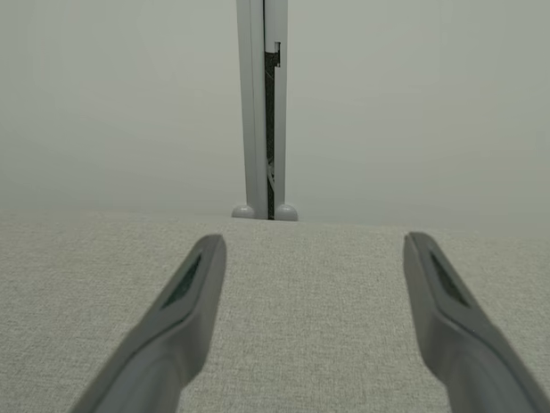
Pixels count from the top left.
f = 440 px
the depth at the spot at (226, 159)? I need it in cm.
71.8 cm
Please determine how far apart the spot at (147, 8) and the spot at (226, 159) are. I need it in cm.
24.2 cm
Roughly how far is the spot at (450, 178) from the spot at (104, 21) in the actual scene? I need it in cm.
57.2 cm
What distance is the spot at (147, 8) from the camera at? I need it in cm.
62.7 cm
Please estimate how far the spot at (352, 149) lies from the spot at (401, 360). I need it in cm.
47.0 cm
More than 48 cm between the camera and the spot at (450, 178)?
yes
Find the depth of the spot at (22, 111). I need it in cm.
70.9 cm
